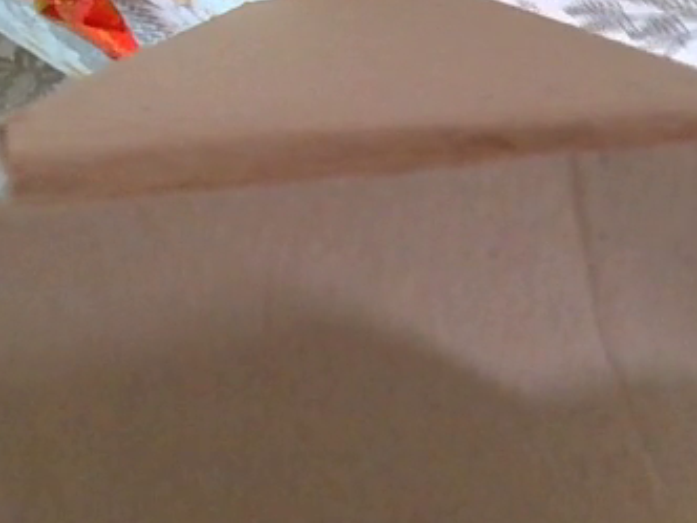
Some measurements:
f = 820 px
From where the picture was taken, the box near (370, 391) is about 5.1 centimetres away.
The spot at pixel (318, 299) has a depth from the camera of 4.9 centimetres.
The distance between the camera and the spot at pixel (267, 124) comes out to 4.9 centimetres.
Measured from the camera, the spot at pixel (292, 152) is 4.7 centimetres away.
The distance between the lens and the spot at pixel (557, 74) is 5.9 centimetres.
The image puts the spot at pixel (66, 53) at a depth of 57.6 centimetres.
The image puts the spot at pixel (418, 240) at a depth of 4.8 centimetres.
